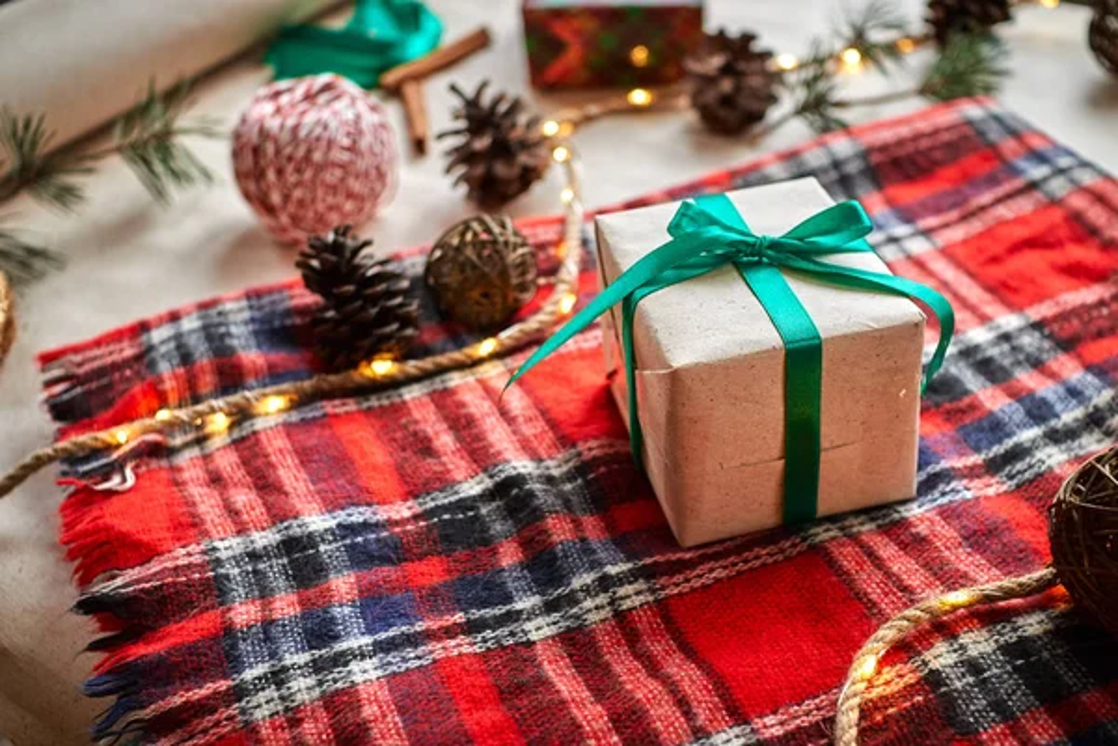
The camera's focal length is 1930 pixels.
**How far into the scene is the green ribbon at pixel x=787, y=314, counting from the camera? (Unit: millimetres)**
611 millimetres, roughly.

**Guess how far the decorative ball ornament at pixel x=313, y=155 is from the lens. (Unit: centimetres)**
Roughly 75.7 centimetres.

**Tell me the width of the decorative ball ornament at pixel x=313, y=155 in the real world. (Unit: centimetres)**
Approximately 6.4 centimetres.

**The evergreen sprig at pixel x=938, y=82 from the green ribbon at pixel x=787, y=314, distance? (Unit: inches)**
About 11.1 inches apart.

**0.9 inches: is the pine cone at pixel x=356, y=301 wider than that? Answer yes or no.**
Yes

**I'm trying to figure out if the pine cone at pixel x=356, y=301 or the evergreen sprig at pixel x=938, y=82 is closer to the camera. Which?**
Pretty sure it's the pine cone.

